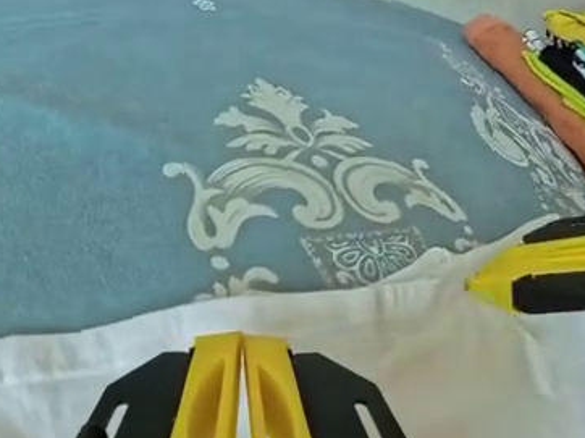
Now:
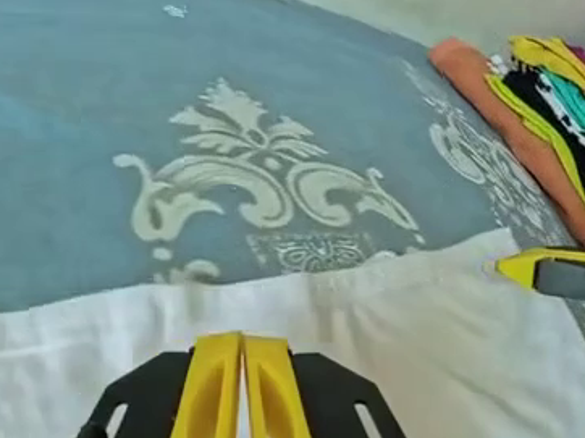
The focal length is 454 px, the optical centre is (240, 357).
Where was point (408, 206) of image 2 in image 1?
[454, 196]
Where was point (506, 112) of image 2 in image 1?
[544, 90]
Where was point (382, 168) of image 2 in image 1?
[427, 159]
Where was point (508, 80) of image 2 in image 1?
[544, 56]
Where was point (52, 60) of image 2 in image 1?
[91, 68]
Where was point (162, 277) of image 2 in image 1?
[222, 286]
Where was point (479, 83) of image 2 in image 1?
[515, 60]
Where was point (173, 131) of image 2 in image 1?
[219, 134]
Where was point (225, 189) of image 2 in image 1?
[276, 192]
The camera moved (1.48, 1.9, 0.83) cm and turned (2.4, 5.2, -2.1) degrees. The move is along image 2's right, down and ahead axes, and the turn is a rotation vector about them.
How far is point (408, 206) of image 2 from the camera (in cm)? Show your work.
Match in image 1: (454, 196)
Lens distortion: too large to triangulate
Depth by eye ≈ 50.2 cm
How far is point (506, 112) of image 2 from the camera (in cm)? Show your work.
Match in image 1: (544, 90)
Lens distortion: too large to triangulate
Depth by eye ≈ 73.1 cm
